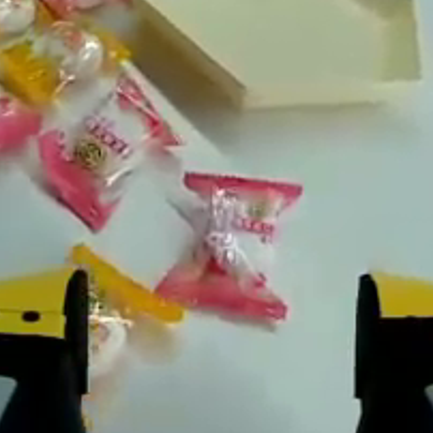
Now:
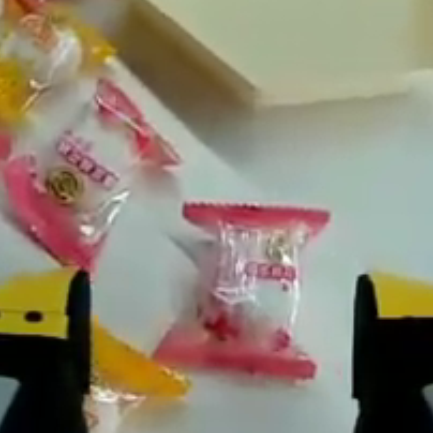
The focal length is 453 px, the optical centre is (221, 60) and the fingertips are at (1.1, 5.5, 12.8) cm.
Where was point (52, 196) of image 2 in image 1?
[79, 162]
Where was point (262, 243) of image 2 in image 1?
[246, 206]
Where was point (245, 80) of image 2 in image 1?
[238, 83]
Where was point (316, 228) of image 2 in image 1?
[290, 199]
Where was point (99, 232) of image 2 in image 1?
[115, 194]
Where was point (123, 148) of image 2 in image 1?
[138, 127]
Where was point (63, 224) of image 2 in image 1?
[85, 186]
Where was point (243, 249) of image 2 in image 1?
[231, 208]
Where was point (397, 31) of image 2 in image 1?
[368, 51]
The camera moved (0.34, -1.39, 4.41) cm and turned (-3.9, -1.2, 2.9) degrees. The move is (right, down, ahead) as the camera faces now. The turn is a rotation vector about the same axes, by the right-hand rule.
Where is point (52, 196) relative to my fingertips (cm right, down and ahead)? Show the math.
Same point in image 1: (79, 162)
Lens distortion: too large to triangulate
Estimated depth ≈ 14.6 cm
Right of the camera ≈ -5.9 cm
Down from the camera ≈ 4.8 cm
Offset = (right, down, depth) − fingertips = (-5.9, 4.8, 14.6) − (1.1, 5.5, 12.8) = (-7.0, -0.7, 1.8) cm
Between the fingers? no
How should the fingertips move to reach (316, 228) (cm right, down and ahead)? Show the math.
Same point in image 1: (290, 199)
Lens distortion: too large to triangulate
Estimated depth ≈ 14.9 cm
Right of the camera ≈ 3.3 cm
Down from the camera ≈ 5.9 cm
Offset = (right, down, depth) − fingertips = (3.3, 5.9, 14.9) − (1.1, 5.5, 12.8) = (2.2, 0.4, 2.1) cm
Between the fingers? no
